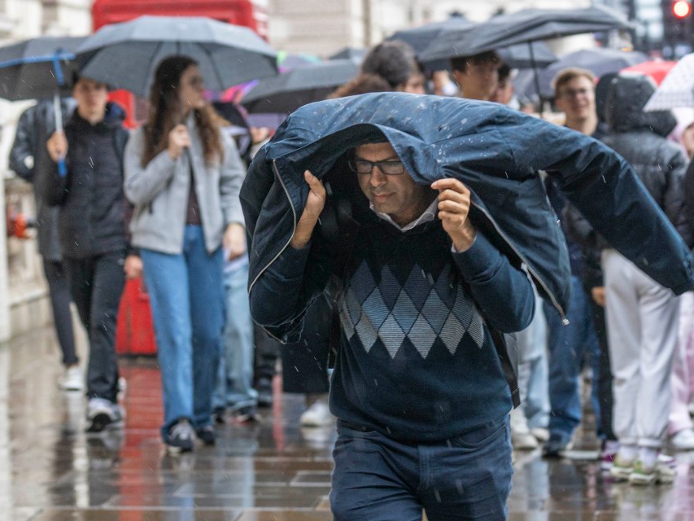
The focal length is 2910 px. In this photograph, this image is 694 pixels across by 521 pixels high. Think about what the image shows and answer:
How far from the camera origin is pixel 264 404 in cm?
1858

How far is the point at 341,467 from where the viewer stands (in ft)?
25.4

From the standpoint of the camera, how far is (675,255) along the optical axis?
7798 millimetres

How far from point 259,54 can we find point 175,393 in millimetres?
3245

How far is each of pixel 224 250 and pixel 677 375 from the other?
2562 mm

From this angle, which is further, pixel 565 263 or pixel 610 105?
pixel 610 105

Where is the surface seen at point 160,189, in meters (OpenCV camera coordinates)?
(-0.97, -0.37, 15.20)

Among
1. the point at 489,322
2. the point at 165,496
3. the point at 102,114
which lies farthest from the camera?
the point at 102,114

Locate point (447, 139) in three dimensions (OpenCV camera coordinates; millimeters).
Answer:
(256, -307, 7387)

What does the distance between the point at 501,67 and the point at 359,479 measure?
811cm

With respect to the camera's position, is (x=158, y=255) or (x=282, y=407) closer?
(x=158, y=255)

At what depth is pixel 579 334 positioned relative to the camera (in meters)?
15.4

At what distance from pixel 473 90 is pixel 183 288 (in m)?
1.85

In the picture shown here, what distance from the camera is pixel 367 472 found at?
761cm

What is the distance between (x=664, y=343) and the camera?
13.6 metres

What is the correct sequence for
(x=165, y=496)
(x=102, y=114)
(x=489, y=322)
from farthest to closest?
1. (x=102, y=114)
2. (x=165, y=496)
3. (x=489, y=322)

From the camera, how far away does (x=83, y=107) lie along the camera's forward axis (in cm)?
1731

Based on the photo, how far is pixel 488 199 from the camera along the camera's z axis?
744 cm

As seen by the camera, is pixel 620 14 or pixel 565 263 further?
pixel 620 14

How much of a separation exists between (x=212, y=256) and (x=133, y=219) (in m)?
0.47

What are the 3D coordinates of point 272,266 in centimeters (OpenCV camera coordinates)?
(-19, 2, 758)

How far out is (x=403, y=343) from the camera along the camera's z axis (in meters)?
7.57

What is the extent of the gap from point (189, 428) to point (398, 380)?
7747 mm
